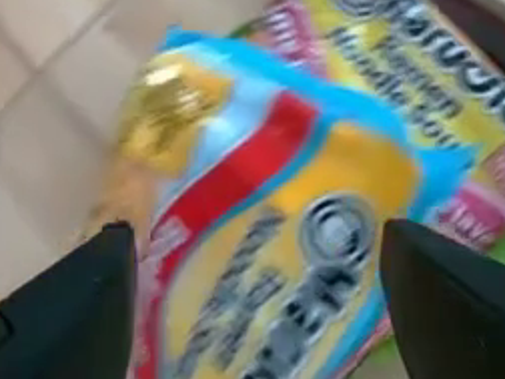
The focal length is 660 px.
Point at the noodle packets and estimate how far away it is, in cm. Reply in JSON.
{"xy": [325, 271], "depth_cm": 18.9}
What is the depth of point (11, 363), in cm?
6.3
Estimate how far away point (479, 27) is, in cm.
24.1
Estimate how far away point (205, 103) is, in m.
0.207
